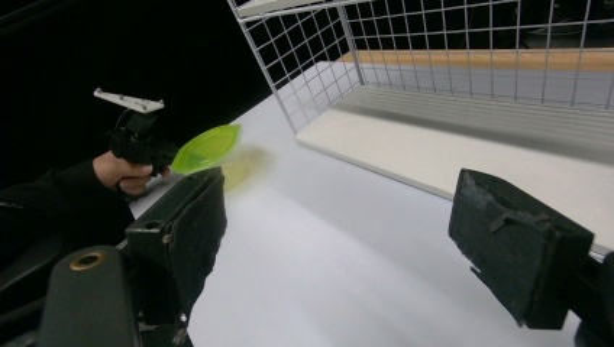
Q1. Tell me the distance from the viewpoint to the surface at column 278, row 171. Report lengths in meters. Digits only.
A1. 0.440

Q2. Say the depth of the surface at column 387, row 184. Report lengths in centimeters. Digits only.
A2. 33.9

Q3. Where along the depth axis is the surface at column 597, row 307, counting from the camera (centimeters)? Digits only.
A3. 5.8

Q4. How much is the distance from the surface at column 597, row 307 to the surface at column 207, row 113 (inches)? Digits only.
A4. 48.2

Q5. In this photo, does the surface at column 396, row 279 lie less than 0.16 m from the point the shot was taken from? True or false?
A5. False.

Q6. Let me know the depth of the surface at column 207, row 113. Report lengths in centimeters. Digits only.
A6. 117.9

